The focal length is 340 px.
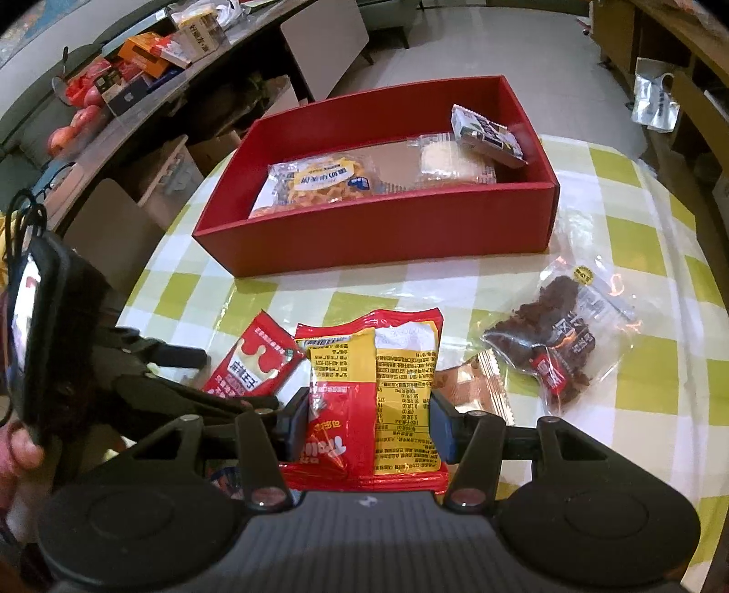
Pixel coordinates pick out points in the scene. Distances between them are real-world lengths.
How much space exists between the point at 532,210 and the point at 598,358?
10.7 cm

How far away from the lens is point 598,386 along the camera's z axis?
0.179m

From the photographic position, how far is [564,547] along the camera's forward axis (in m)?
0.038

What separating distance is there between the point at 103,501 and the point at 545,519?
0.080 meters

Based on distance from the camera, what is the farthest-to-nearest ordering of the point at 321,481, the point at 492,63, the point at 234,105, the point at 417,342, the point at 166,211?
the point at 492,63 > the point at 234,105 > the point at 166,211 > the point at 417,342 > the point at 321,481

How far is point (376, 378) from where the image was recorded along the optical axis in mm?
136

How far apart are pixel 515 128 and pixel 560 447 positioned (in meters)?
0.277

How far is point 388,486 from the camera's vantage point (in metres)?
0.121

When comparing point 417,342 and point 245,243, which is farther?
point 245,243

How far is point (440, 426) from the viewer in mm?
111

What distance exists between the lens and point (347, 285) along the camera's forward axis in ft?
0.901

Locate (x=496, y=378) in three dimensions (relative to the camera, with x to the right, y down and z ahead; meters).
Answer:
(0.082, 0.038, 0.203)

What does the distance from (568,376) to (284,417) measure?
165mm

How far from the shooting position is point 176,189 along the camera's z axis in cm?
47.2

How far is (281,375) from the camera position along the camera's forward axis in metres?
0.246

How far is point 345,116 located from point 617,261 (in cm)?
30.8

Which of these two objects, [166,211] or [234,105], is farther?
[234,105]

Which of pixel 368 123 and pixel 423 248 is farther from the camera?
pixel 368 123

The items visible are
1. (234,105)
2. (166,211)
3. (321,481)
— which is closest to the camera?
(321,481)

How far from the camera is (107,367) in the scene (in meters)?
0.152

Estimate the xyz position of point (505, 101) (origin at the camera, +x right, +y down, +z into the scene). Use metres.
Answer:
(0.135, -0.212, 0.264)

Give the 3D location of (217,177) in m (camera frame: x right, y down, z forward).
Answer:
(-0.220, -0.206, 0.434)

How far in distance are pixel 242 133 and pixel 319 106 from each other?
0.467 metres
